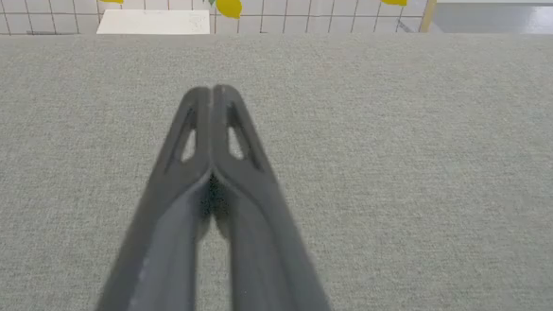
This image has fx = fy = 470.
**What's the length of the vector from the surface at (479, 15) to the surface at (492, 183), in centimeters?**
Straight line: 108.1 cm.

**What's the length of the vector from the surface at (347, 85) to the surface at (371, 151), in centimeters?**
Straight line: 7.8 cm.

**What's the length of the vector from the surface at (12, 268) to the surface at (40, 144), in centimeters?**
Straight line: 9.6 cm.

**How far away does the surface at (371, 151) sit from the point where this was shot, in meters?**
Maybe 0.326 m.

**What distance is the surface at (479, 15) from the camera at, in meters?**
Roughly 1.250 m from the viewpoint.

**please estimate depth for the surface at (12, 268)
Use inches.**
It's roughly 9.2 in from the lens.

